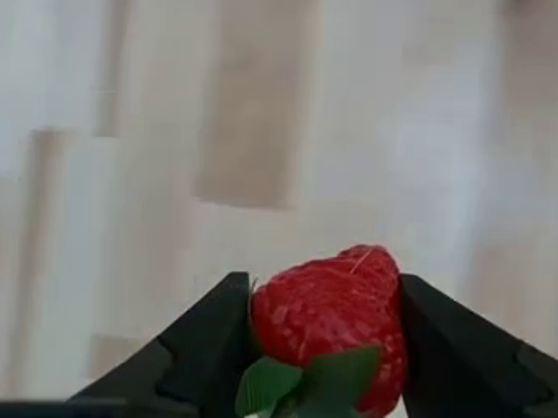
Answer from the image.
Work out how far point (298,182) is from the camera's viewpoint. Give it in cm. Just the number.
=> 25.8
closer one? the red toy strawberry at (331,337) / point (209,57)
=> red toy strawberry at (331,337)
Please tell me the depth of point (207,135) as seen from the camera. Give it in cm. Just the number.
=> 26.1
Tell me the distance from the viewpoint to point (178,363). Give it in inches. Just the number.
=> 2.7
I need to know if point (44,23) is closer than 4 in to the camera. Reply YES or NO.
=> NO.
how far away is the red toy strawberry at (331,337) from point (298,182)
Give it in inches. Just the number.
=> 6.9
